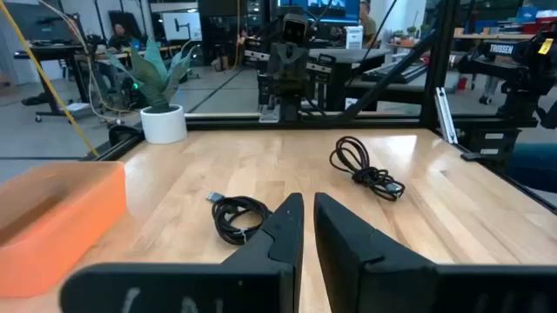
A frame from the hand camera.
> Give me the range from the camera to the spot at (338,68).
40.6 in.
> What distance separates the spot at (338,276) from the camera?
2.9 in.
> Camera-to-spot at (519,83) range?
28.1 in.
> What's the range from the camera to the spot at (78,172)?
16.3 in.
> From this vantage point, how far off is the spot at (197,95)?
211.1 in.
> Depth to the spot at (113,202), please.
15.0 in.
